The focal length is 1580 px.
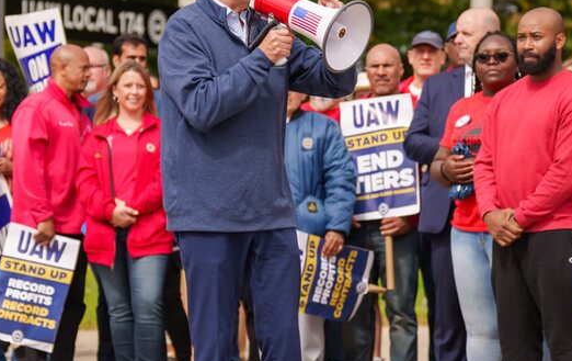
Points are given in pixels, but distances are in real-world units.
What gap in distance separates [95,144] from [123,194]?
0.42 meters

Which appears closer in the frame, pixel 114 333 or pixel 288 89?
pixel 288 89

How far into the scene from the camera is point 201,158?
6197mm

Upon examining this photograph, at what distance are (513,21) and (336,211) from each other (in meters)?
16.2

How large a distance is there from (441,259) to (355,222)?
80 cm

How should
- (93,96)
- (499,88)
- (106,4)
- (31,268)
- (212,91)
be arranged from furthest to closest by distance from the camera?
(106,4) > (93,96) > (31,268) > (499,88) > (212,91)

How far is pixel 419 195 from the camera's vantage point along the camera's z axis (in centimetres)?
1013

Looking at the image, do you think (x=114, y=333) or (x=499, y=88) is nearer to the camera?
(x=499, y=88)

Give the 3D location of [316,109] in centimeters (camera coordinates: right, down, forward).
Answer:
(20, -47, 1051)

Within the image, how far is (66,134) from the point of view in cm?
1050

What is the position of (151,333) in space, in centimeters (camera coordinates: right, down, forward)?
(-85, 96, 1003)

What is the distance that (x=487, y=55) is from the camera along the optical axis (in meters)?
8.67

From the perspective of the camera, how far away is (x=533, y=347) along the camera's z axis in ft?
26.3

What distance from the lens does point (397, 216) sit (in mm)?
10108

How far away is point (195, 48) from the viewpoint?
6206mm

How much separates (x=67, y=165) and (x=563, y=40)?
378 centimetres

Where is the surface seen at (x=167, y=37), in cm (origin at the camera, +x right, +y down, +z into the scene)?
(-47, -57, 627)

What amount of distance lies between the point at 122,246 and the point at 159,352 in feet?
2.51

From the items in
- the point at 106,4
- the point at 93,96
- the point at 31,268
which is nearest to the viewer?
the point at 31,268

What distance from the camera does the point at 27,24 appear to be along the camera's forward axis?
12.5 m

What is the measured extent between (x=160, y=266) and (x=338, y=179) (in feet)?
4.33

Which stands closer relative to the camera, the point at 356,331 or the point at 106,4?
the point at 356,331

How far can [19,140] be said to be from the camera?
10438 mm
